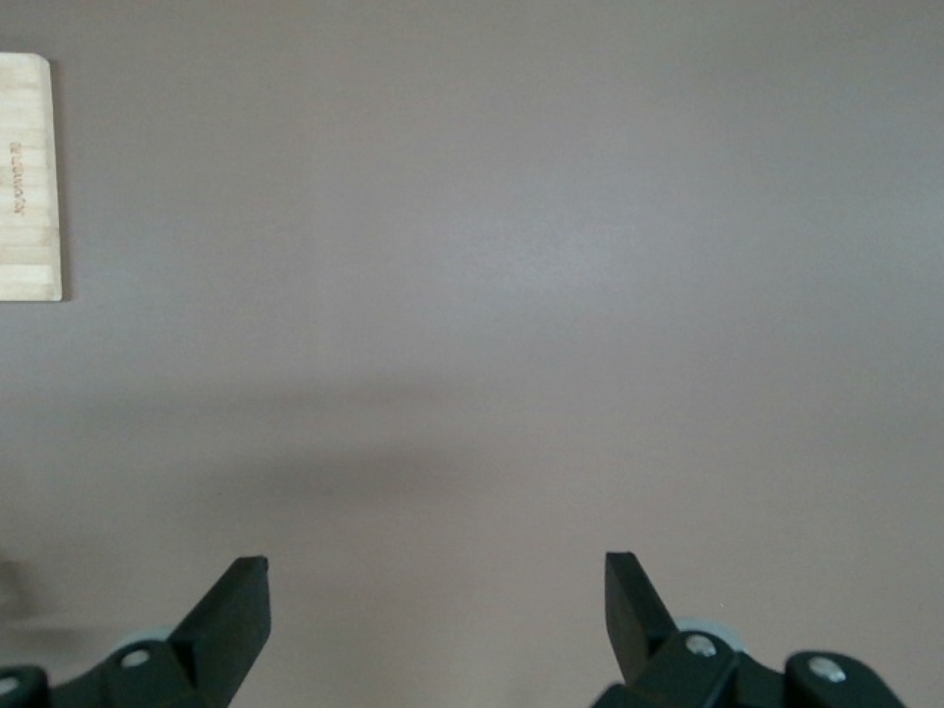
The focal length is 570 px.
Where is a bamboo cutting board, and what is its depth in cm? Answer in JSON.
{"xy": [31, 272], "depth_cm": 57.0}
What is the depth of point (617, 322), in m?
0.60
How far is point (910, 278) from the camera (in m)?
0.60
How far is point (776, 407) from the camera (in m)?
0.61
